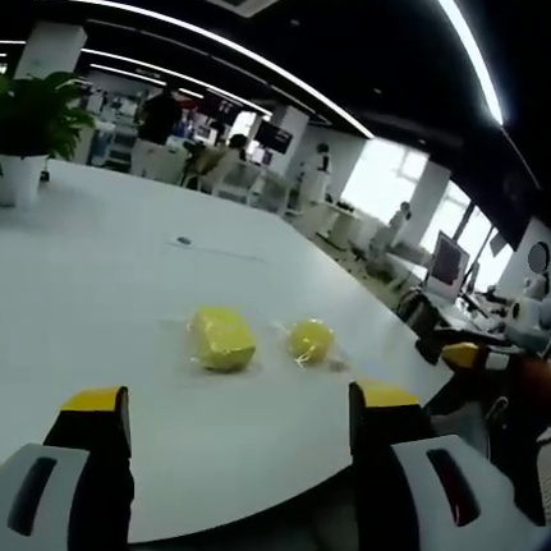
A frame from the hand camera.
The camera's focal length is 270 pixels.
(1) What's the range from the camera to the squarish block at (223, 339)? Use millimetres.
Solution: About 359 millimetres.
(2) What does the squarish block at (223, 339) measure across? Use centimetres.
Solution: It measures about 8.8 centimetres.
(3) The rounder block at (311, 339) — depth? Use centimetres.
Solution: 44.8 centimetres, roughly.
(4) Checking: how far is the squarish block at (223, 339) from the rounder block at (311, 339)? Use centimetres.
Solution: That's roughly 17.5 centimetres.
